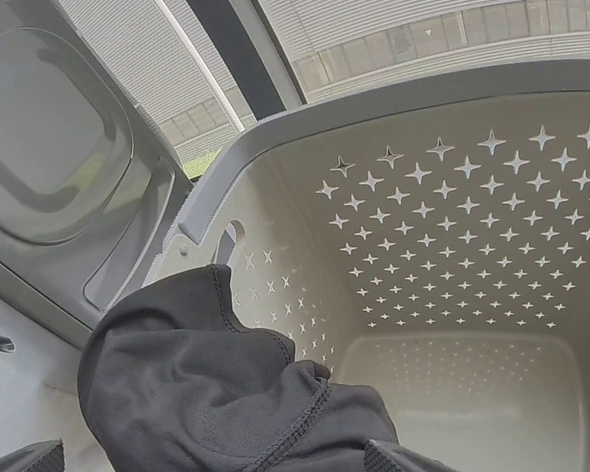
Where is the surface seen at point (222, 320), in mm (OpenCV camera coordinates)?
(-44, 53, 192)

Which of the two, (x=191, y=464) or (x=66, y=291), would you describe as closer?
(x=191, y=464)

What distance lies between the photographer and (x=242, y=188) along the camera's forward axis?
0.267 m

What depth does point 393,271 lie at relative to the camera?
0.365m

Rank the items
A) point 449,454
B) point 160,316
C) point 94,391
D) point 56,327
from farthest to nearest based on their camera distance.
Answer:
point 449,454 > point 56,327 > point 160,316 > point 94,391

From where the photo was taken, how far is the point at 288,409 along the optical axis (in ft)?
0.358

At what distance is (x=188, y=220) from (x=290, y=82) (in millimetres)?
575

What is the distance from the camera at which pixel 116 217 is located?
1.305 ft

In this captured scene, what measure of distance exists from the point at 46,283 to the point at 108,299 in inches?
3.57

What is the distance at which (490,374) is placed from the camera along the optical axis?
367 mm

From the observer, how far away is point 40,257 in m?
0.277

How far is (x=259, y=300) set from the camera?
0.927 feet

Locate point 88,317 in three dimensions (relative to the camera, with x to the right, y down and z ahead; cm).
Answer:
(-24.3, 9.5, 32.2)

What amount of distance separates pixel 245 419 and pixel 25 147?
37.8 centimetres

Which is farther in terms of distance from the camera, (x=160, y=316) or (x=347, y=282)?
(x=347, y=282)

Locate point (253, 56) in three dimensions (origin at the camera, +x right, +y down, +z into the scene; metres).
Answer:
(-0.061, -0.329, 0.559)

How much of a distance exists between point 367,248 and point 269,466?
0.278m

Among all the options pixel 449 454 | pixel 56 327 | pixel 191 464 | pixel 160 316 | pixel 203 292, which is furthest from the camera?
pixel 449 454

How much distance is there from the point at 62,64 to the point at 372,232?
454 millimetres

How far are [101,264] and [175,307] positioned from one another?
263 millimetres

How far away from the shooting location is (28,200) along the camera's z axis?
0.275 meters

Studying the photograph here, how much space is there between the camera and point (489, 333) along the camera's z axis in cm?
39.5

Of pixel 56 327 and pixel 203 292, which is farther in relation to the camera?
pixel 56 327
